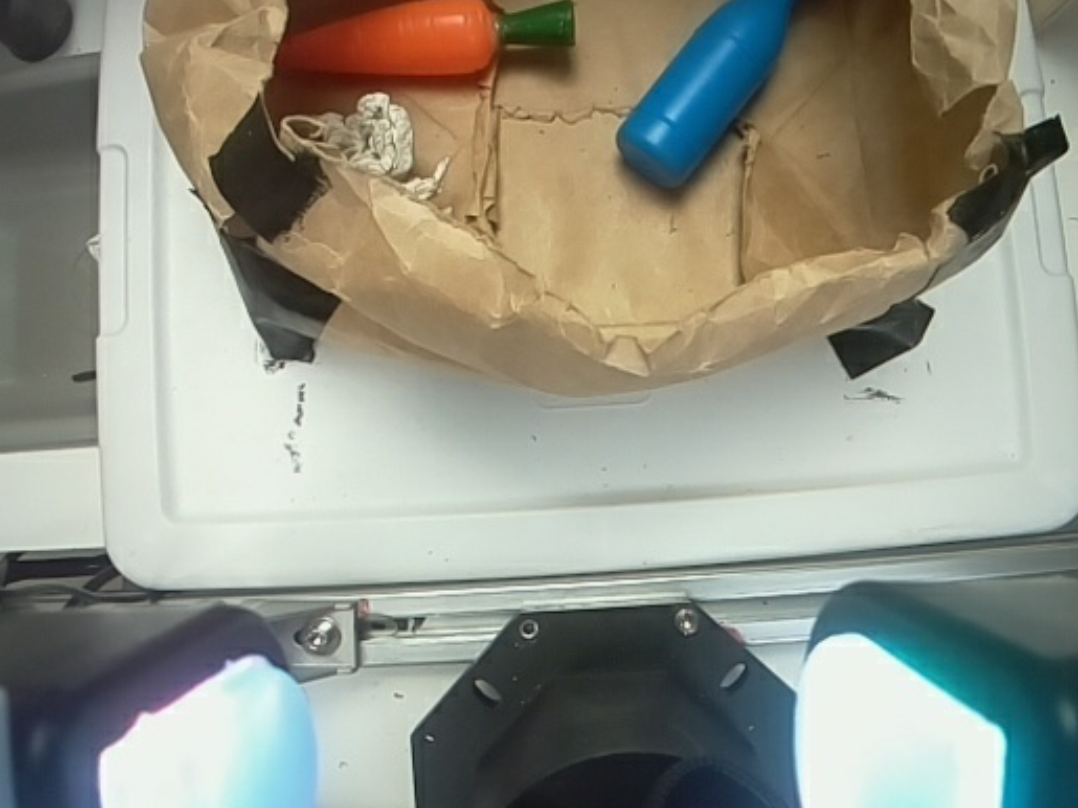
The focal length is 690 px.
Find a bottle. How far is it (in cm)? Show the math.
Pixel: (723, 68)
Edge pixels: (695, 31), (763, 86)
Apparent span = sqrt((763 - 695)^2 + (86 - 31)^2) = 87 px
True span ≈ 3.4 cm
Distance from the camera = focal length * true span / apparent span = 690 * 3.4 / 87 = 27.0 cm
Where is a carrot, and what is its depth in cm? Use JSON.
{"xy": [390, 38], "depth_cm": 27.0}
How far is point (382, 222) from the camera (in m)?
0.16
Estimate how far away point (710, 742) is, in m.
0.20
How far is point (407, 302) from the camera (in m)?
0.17
